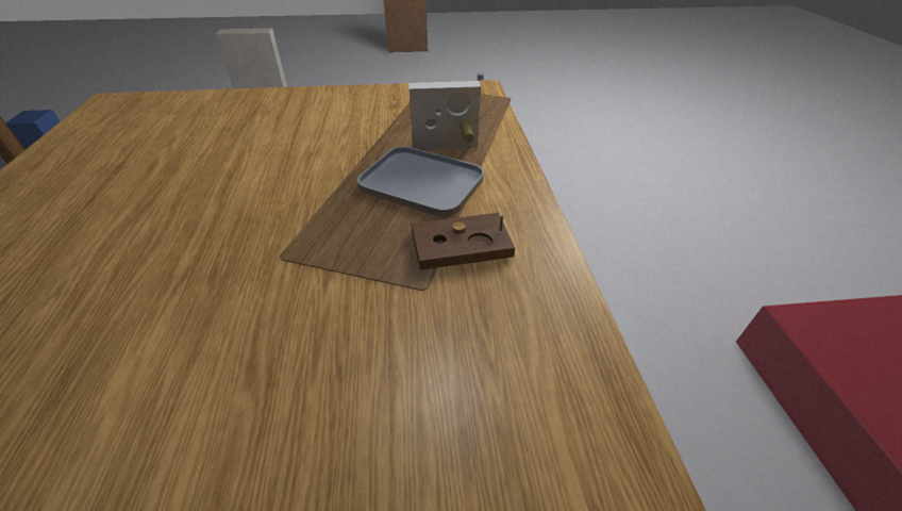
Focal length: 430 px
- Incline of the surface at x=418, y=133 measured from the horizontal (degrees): 90°
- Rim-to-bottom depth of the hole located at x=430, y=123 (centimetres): 1.0 cm
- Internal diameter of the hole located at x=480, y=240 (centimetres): 3.6 cm
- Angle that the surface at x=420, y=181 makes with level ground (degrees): 0°
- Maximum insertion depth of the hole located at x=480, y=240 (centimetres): 0.6 cm
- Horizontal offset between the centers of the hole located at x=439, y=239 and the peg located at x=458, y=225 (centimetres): 3.4 cm
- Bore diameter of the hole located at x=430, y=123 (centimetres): 2.1 cm
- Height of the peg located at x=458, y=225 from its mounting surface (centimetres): 0.8 cm
